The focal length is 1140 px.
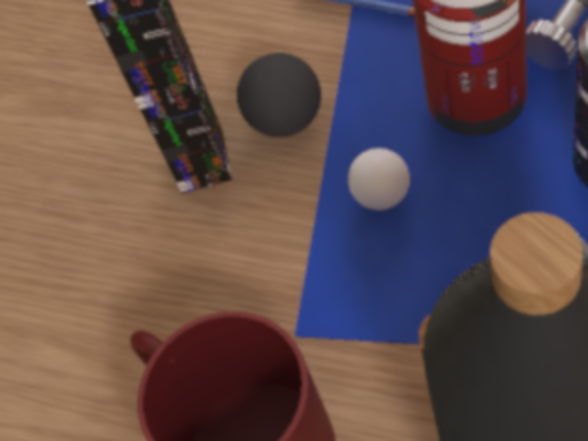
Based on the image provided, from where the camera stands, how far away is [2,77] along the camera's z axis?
867mm

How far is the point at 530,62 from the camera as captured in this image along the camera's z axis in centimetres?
78.6

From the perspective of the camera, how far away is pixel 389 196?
2.366 ft

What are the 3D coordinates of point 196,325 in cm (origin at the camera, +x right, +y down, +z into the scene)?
(-5.2, 5.6, 62.0)

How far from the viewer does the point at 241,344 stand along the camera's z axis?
64.9 centimetres

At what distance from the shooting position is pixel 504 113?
2.430 ft

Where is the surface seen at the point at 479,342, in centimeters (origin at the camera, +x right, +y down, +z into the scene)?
(6.6, 4.3, 40.2)

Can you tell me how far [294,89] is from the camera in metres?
0.75

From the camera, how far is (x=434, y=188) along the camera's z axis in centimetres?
74.9

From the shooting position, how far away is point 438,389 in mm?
430

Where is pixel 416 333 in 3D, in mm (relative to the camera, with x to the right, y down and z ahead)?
(75, 69, 700)

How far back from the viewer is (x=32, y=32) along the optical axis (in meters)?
0.89
